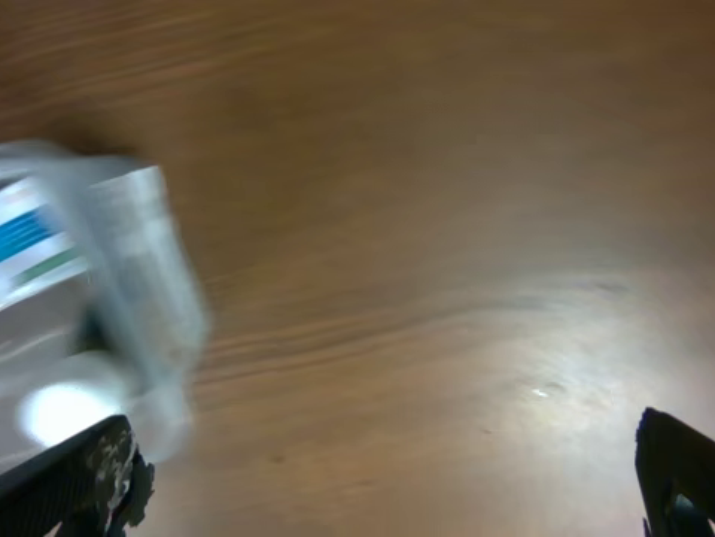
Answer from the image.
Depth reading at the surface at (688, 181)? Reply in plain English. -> The surface at (688, 181) sits about 0.274 meters away.
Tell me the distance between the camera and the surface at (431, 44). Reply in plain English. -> Looks like 0.245 meters.
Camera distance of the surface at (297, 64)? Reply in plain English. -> Around 0.246 meters.
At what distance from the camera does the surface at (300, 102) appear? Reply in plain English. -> The surface at (300, 102) sits about 0.252 meters away.
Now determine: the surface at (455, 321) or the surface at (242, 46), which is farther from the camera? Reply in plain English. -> My answer is the surface at (455, 321).
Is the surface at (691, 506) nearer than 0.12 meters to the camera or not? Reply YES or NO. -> YES
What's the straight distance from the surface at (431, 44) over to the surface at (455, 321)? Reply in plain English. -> They're about 0.157 meters apart.
